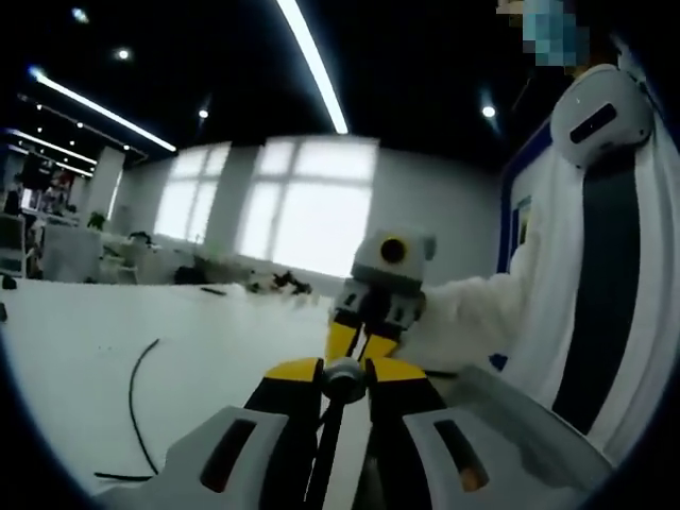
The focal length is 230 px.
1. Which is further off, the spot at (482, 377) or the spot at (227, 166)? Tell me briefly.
Farther: the spot at (227, 166)
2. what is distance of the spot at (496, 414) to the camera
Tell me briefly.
Looks like 14.7 centimetres.
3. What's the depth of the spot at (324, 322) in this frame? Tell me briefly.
Close to 117.9 centimetres.
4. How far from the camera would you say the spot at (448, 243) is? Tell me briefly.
231.8 centimetres from the camera.
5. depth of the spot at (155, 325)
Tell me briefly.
It's about 51.6 centimetres away.
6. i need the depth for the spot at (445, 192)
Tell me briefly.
Looks like 236.3 centimetres.
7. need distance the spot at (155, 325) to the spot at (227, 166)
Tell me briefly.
~314.9 centimetres
